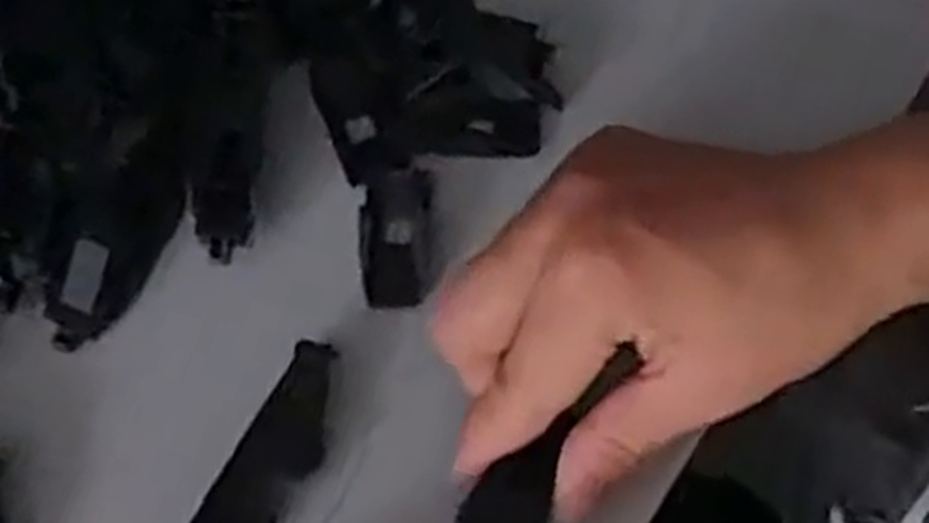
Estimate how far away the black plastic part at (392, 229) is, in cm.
36.1
